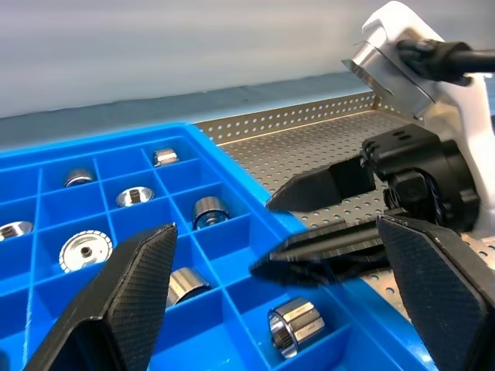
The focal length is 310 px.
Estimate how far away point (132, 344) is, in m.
0.067
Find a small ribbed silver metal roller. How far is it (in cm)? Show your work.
Pixel: (210, 212)
Endpoints: (193, 216), (225, 205)
Size in pixels = sqrt((225 - 193)^2 + (216 - 205)^2) = 34 px
Actual size ≈ 2.8 cm
Depth = focal length * actual size / size in pixels = 310 * 2.8 / 34 = 25.5 cm
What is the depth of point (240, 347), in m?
0.177
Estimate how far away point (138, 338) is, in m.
0.069
